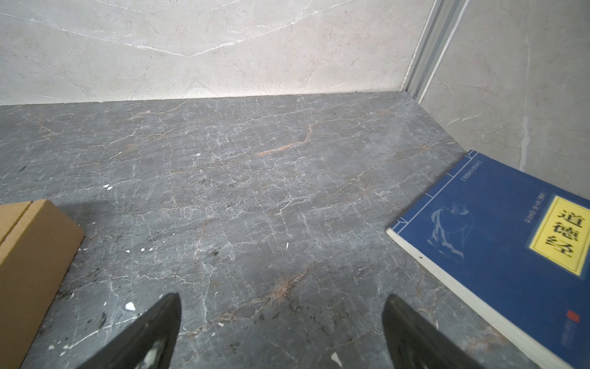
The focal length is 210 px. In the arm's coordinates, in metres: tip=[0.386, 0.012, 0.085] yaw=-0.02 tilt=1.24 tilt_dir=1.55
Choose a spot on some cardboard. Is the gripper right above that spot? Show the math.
Cardboard: pixel (41, 237)
Where the gripper would land: (280, 340)
Offset right in the image ≈ -0.189 m
Offset up in the image ≈ 0.059 m
Image right, in the arm's axes = (cos(yaw), sin(yaw)) = (cos(-0.02), sin(-0.02)) = (1.000, -0.020)
Image up, in the arm's axes = (-sin(yaw), cos(yaw)) = (0.020, 1.000)
Move = offset right · image right + offset up · image up = -0.189 · (1.000, -0.020) + 0.059 · (0.020, 1.000) = (-0.188, 0.063) m
Goal = tip + move = (0.386, 0.012) + (-0.188, 0.063) = (0.198, 0.075) m
Distance to move = √((-0.188)² + 0.063²) = 0.198 m
Lined up (within 0.02 m)? 0.198 ≥ 0.02, so no
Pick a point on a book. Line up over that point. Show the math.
Book: pixel (496, 231)
Where the gripper would land: (280, 340)
Offset right in the image ≈ 0.202 m
Offset up in the image ≈ 0.073 m
Image right, in the arm's axes = (cos(yaw), sin(yaw)) = (cos(-0.02), sin(-0.02)) = (1.000, -0.020)
Image up, in the arm's axes = (-sin(yaw), cos(yaw)) = (0.020, 1.000)
Move = offset right · image right + offset up · image up = 0.202 · (1.000, -0.020) + 0.073 · (0.020, 1.000) = (0.203, 0.069) m
Goal = tip + move = (0.386, 0.012) + (0.203, 0.069) = (0.589, 0.081) m
Distance to move = √(0.203² + 0.069²) = 0.214 m
Lined up to begin with (within 0.02 m)? 0.214 ≥ 0.02, so no
